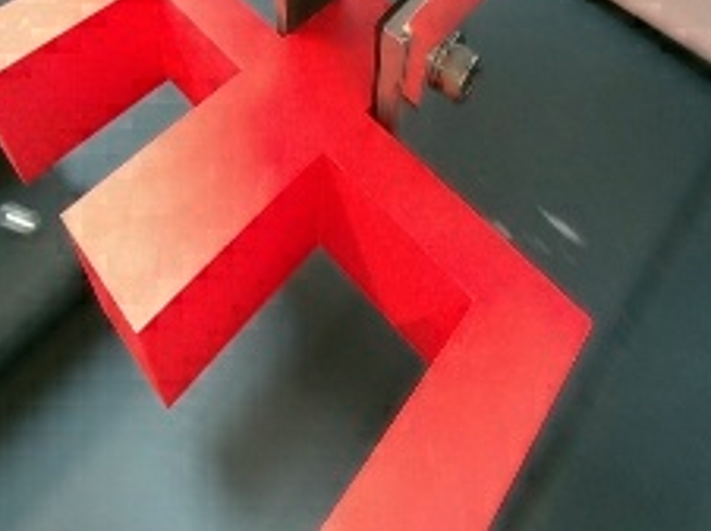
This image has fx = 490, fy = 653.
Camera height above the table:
189 millimetres
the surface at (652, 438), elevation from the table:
26 millimetres
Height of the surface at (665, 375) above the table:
22 millimetres
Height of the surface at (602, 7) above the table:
0 millimetres
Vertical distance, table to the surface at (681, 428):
30 millimetres
